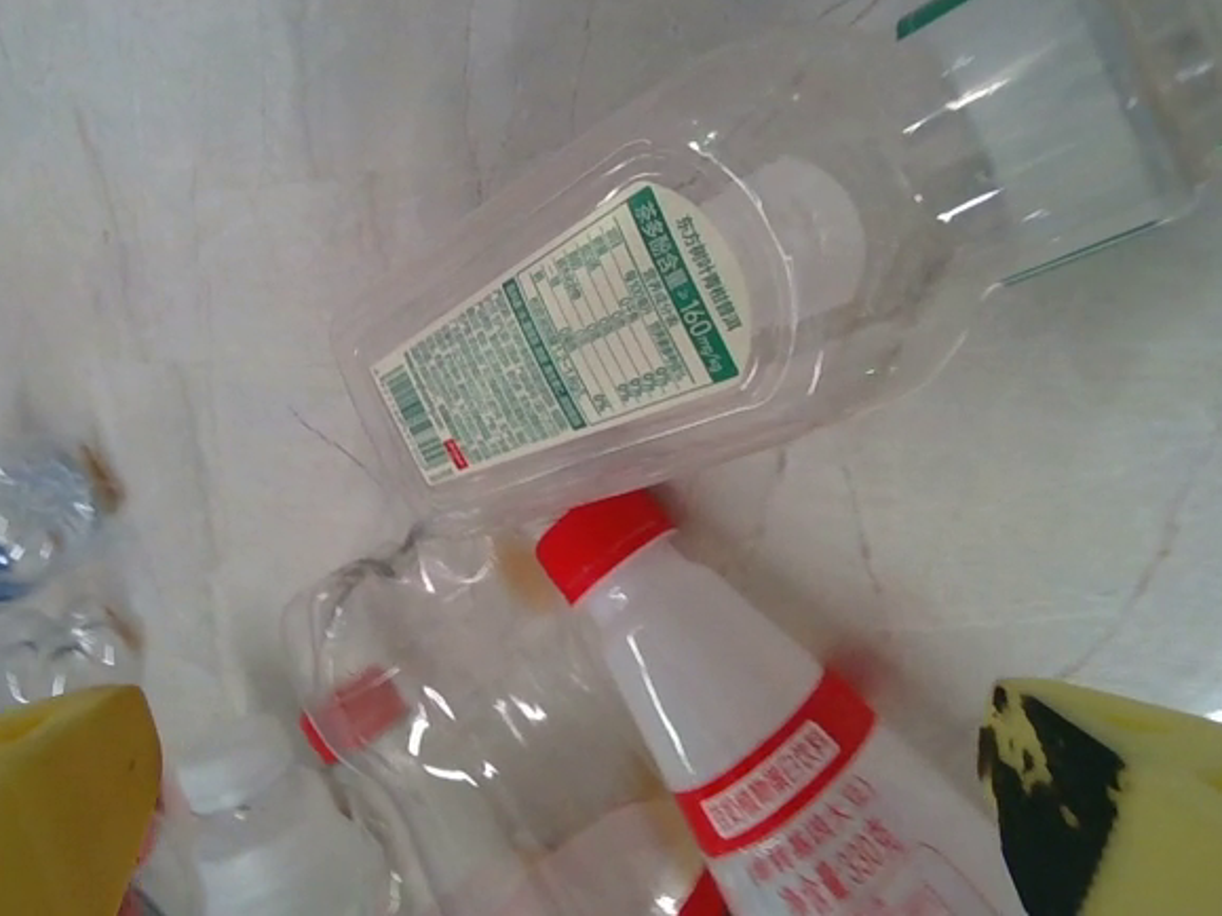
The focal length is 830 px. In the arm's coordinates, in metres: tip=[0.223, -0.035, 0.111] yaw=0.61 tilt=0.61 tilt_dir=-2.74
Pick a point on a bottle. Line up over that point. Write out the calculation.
Bottle: pixel (811, 811)
Going straight down, the gripper lands at: (840, 444)
Error right in the picture ≈ 0.012 m (measured parallel to the ground, though from here the point appears left of the landing spot)
Error up in the picture ≈ -0.057 m
Picture right, in the arm's axes = (cos(yaw), sin(yaw)) = (cos(0.61), sin(0.61)) = (0.820, 0.573)
Picture up, in the arm's axes = (-sin(yaw), cos(yaw)) = (-0.573, 0.820)
Move = error right · picture right + error up · picture up = 0.012 · (0.820, 0.573) + (-0.057) · (-0.573, 0.820) = (0.043, -0.040) m
Goal = tip + move = (0.223, -0.035) + (0.043, -0.040) = (0.266, -0.075) m
Distance to move = √(0.043² + (-0.040)²) = 0.059 m
Lined up already (within 0.02 m)? 0.059 ≥ 0.02, so no
